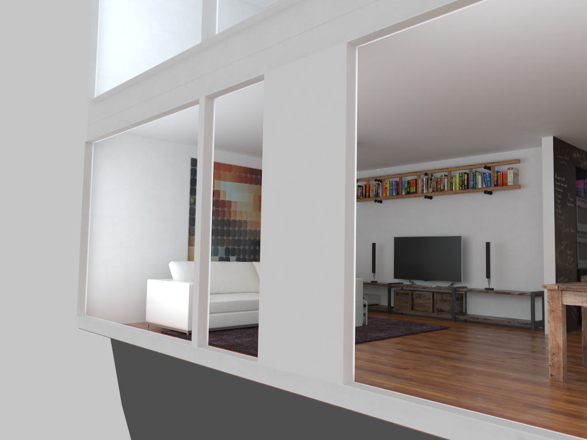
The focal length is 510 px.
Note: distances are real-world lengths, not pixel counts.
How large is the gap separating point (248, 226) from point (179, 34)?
119 inches

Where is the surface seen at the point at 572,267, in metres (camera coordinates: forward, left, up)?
(6.78, -3.73, -0.63)

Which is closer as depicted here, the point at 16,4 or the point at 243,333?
the point at 243,333

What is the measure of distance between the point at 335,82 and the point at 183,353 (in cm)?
269

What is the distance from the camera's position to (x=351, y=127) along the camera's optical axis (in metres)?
3.16

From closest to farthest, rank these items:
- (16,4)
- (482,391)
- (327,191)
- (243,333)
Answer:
1. (327,191)
2. (482,391)
3. (243,333)
4. (16,4)

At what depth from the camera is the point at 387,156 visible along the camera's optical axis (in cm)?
795

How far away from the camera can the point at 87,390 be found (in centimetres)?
706

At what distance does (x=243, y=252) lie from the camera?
8.00m

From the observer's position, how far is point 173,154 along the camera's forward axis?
23.7ft

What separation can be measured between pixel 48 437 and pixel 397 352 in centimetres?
454

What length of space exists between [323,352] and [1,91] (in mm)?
6105

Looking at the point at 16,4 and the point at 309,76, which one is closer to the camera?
the point at 309,76

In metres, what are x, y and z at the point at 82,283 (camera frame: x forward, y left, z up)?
(6.06, 2.52, -0.76)

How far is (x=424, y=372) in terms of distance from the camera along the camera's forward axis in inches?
163

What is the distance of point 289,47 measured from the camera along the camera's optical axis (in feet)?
12.1

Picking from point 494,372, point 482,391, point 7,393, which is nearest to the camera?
point 482,391

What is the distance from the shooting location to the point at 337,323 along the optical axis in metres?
3.07

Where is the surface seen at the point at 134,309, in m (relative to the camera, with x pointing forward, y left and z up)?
(6.72, 2.10, -1.18)

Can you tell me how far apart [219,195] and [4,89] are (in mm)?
3232

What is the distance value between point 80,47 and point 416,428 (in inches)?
282

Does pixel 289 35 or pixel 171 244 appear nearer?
pixel 289 35

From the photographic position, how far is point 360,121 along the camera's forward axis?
596 centimetres
